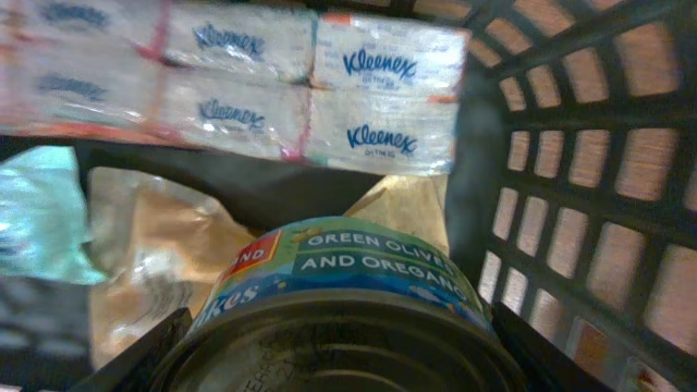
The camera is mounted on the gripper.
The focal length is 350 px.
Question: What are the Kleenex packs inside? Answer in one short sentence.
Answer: The Kleenex packs are inside a dark plastic basket with openings in its side.

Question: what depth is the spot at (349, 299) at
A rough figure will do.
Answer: Approx. 6cm.

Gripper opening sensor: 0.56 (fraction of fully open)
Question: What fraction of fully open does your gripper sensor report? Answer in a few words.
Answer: 0.56 of fully open

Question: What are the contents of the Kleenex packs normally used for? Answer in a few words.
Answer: Wiping noses or faces

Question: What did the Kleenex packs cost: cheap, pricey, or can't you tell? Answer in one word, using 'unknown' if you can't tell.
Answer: Unknown

